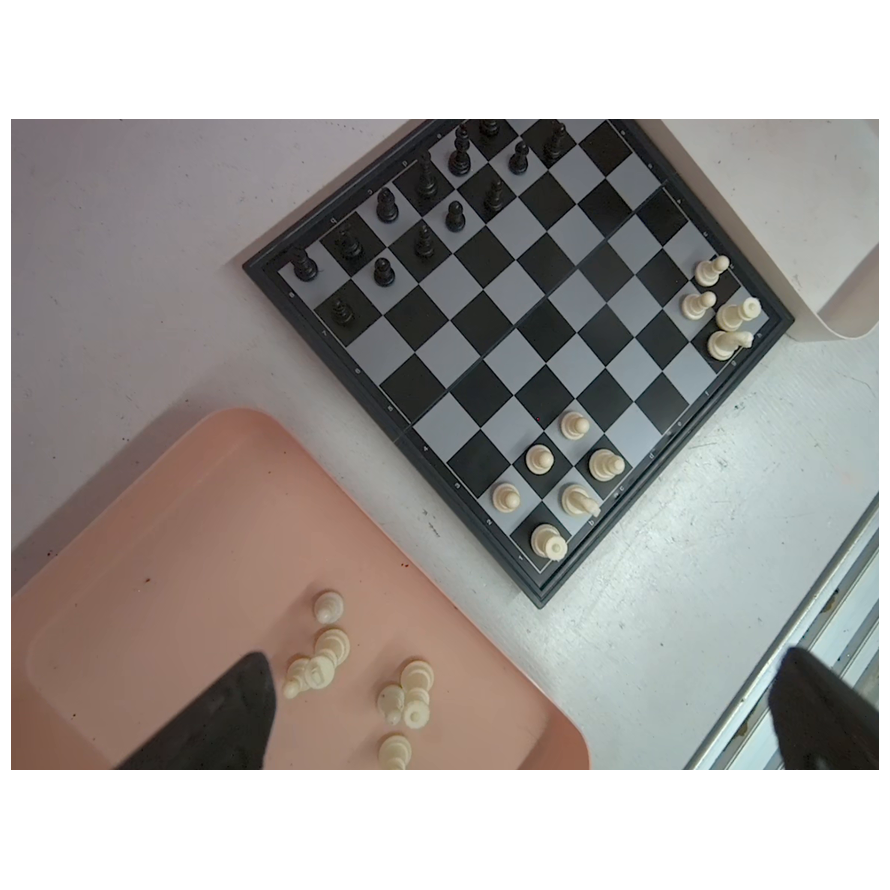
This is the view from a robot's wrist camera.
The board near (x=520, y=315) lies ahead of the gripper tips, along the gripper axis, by 23.6 centimetres.
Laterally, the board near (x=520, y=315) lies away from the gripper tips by 0.5 centimetres right.
